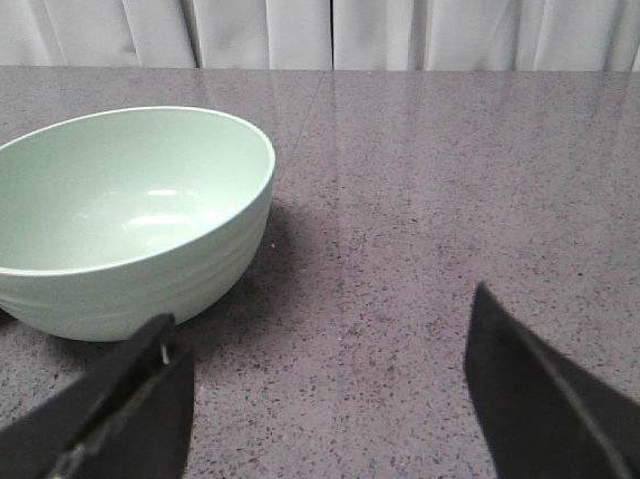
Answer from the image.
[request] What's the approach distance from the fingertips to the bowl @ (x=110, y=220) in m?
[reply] About 0.294 metres.
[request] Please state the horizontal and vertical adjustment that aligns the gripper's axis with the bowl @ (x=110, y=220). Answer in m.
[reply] Left 0.162 metres; down 0.094 metres.
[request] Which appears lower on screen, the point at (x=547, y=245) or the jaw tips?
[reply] The jaw tips.
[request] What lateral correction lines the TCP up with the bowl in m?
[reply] Left 0.162 metres.
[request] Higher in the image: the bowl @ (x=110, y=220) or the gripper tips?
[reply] The bowl @ (x=110, y=220).
